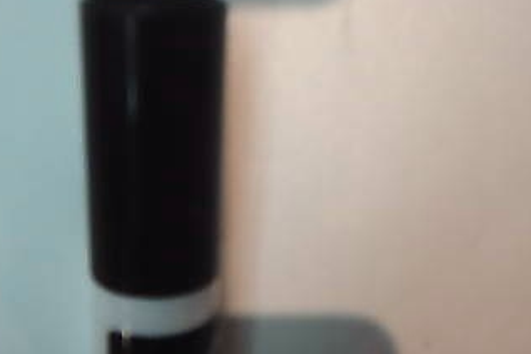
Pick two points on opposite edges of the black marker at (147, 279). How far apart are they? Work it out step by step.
Physical size ≈ 1.3 cm
Endpoints: (96, 279), (216, 279)
Size in the image = 216 − 96 = 120 px
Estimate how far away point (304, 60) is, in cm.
8.8
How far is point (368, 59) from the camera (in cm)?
8.9
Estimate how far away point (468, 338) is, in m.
0.101
